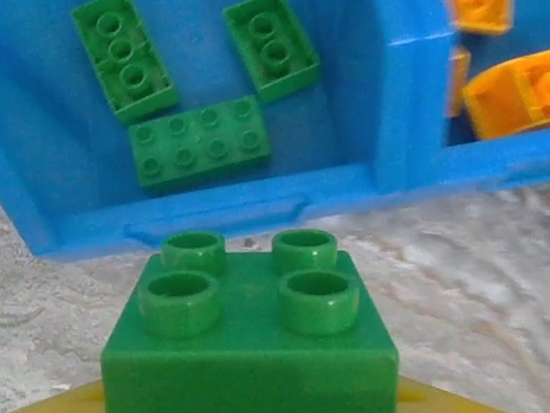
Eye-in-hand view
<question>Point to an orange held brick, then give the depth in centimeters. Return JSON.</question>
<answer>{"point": null, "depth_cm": null}</answer>
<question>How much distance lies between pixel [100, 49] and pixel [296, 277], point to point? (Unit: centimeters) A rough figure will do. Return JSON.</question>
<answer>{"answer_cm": 24}</answer>
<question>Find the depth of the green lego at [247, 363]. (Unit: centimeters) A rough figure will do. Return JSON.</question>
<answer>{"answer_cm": 6}</answer>
